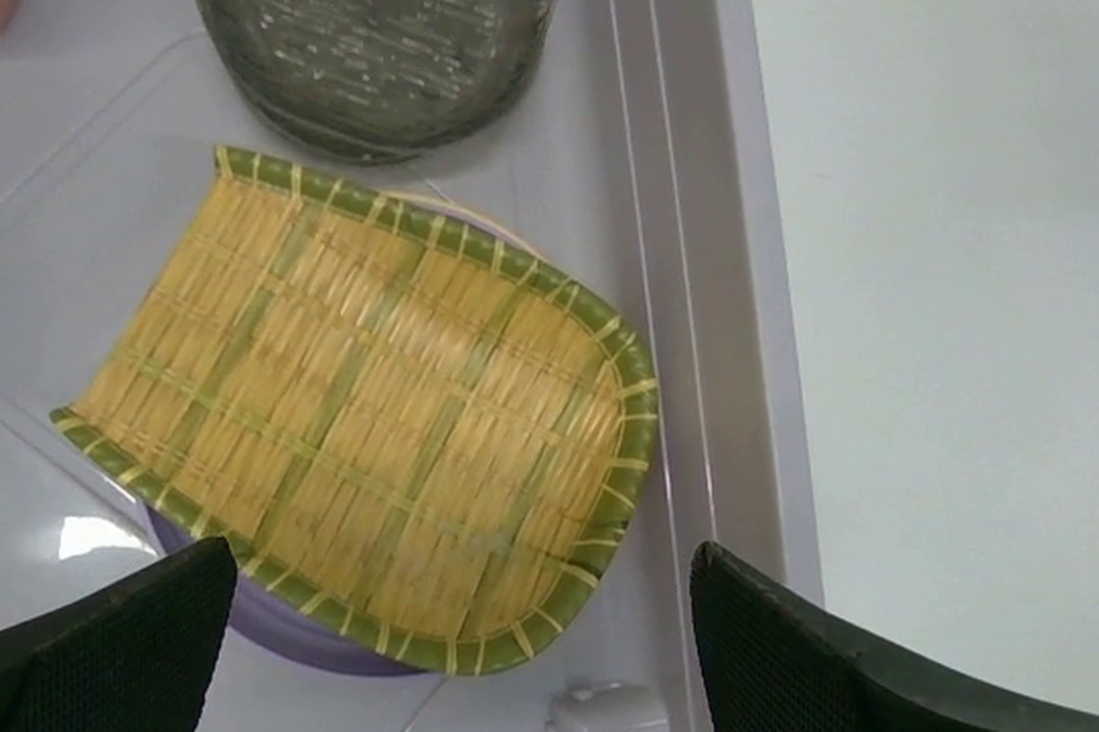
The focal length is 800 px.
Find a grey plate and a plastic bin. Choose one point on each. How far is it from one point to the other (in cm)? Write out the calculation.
Grey plate: at (378, 53), depth ≈ 34.8 cm
Plastic bin: at (692, 337), depth ≈ 31.2 cm
Gap across the image ≈ 18.4 cm
Depth gap = 34.8 − 31.2 = 3.6 cm
Distance = √(gap across the image² + depth gap²) = √(18.4² + 3.6²) = 18.7 cm
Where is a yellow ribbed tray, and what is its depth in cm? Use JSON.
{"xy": [378, 449], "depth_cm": 32.9}
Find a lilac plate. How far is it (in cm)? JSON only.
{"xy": [264, 617], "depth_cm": 29.5}
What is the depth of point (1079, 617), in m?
0.421
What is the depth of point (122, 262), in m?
0.339
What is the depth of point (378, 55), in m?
0.348
